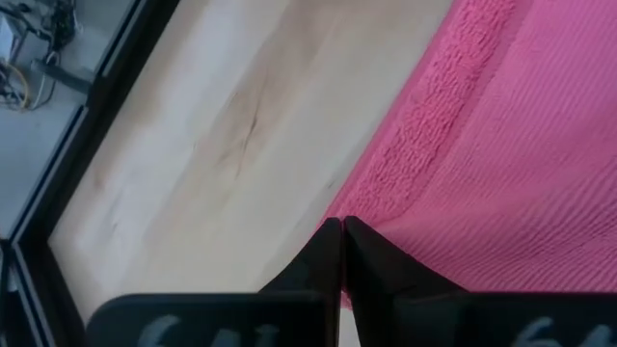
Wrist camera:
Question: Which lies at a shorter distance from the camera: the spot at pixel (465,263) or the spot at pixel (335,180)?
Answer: the spot at pixel (465,263)

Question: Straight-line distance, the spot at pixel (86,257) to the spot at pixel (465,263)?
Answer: about 0.265 m

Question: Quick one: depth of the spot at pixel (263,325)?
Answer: about 0.036 m

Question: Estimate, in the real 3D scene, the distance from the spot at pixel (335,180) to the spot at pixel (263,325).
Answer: about 0.118 m

